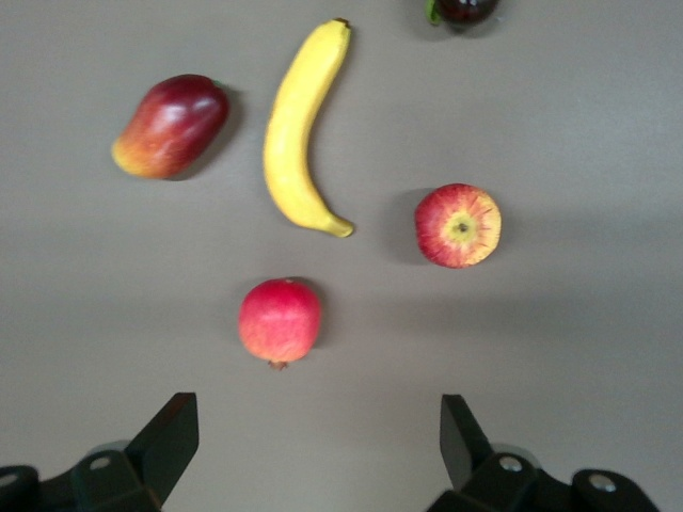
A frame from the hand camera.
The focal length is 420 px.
(1) In image coordinates, must the glossy red fruit at pixel 281,312 move up or down to reach the apple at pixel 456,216?
Solution: up
(2) To place the glossy red fruit at pixel 281,312 at the apple, which direction across the image would it travel, left or right?
Solution: right
(3) Check this for me: is the glossy red fruit at pixel 281,312 narrower than 0.1 m?
Solution: yes
(4) is the apple too wide for a gripper opening of 0.13 m?
Solution: no
